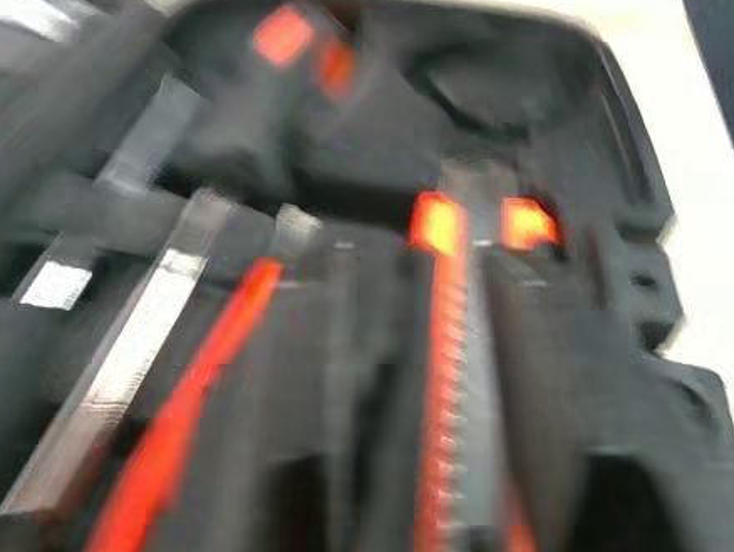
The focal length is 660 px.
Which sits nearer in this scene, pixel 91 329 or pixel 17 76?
pixel 91 329

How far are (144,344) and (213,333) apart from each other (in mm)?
13

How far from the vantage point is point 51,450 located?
110mm

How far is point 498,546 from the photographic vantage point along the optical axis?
0.255 ft

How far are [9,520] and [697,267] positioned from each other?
0.495 feet

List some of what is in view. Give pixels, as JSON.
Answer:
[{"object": "utility knife", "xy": [448, 383]}]

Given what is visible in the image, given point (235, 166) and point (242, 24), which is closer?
point (235, 166)

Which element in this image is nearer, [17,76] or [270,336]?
[270,336]

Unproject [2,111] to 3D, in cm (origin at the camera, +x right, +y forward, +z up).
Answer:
(-9.0, 15.8, 4.0)

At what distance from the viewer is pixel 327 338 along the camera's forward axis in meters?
0.078

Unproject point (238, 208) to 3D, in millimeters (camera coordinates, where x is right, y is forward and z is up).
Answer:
(-29, 148, 15)

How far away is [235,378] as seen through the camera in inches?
2.86

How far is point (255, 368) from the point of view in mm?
73

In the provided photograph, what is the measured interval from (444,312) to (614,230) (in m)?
0.055

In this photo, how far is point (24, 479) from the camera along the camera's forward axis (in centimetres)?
10.6

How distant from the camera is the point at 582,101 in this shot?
0.185 meters

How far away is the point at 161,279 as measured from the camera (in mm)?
133

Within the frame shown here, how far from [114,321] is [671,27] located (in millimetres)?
240
